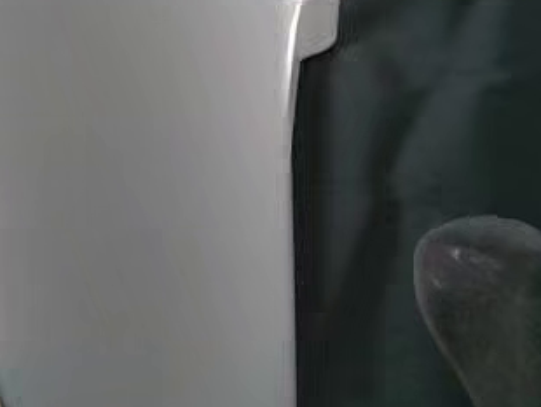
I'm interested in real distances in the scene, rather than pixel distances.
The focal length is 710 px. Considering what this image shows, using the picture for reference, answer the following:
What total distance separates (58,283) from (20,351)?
0.01 m

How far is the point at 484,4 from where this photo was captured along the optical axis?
543 millimetres

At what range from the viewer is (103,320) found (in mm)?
61

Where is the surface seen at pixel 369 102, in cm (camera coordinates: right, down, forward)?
(5.6, -5.9, 42.5)

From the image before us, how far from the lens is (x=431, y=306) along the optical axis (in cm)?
10.0

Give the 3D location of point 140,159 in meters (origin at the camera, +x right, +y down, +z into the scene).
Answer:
(-0.011, -0.004, 0.056)

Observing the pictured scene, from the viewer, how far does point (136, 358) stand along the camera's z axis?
0.06 metres

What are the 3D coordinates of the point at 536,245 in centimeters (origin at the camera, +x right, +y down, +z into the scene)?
(3.0, 0.5, 8.7)

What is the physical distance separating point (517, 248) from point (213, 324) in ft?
0.13

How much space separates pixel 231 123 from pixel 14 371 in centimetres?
3.2

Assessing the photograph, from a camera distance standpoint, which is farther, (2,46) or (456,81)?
(456,81)

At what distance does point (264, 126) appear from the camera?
0.211ft

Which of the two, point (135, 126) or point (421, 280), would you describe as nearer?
point (135, 126)

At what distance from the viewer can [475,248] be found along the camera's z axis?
0.303 feet

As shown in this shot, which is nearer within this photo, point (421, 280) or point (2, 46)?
point (2, 46)

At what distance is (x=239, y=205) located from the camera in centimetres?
6.4

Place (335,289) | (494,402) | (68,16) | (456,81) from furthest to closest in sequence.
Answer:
(456,81) → (335,289) → (494,402) → (68,16)

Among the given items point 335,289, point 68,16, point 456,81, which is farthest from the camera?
point 456,81

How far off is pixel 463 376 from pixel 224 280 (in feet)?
0.14

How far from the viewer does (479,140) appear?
0.38 m

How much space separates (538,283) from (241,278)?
3.4 centimetres

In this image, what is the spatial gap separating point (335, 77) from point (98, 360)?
1.342 feet

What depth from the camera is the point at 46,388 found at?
0.215ft
